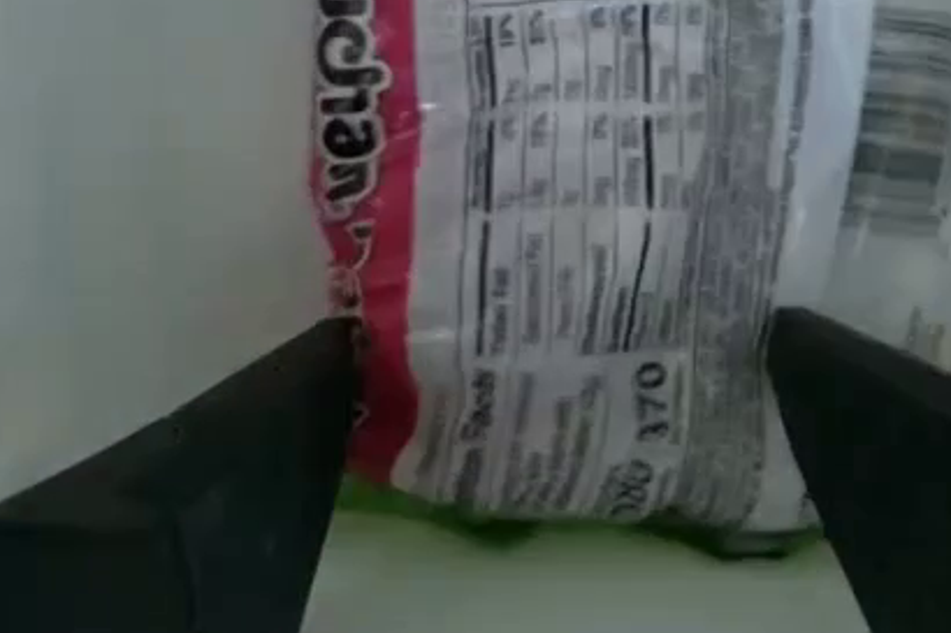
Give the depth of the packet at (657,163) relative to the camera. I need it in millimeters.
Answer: 105
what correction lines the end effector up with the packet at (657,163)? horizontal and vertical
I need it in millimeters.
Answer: right by 13, up by 28
